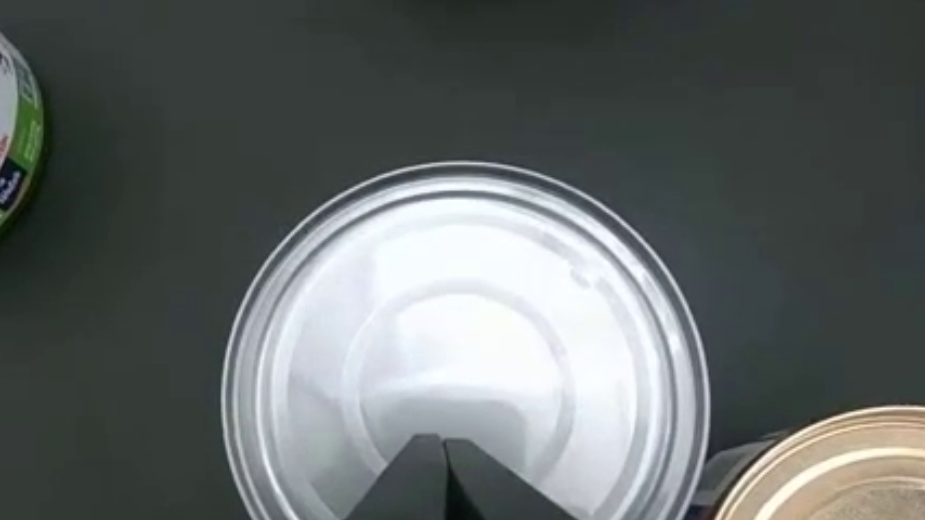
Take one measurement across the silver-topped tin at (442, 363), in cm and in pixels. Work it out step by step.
Physical size ≈ 8.4 cm
Endpoints: (227, 369), (703, 357)
Apparent size = √((703 - 227)² + (369 - 357)²) = 476 px
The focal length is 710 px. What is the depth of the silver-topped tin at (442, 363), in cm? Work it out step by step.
Distance = focal length × physical size / apparent size = 710 × 8.4 / 476 = 12.5 cm
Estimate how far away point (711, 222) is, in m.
0.19
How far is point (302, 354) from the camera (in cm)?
12.4
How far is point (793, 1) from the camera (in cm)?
20.1
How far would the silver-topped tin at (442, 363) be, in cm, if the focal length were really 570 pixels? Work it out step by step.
Distance = focal length × physical size / apparent size = 570 × 8.4 / 476 = 10.1 cm
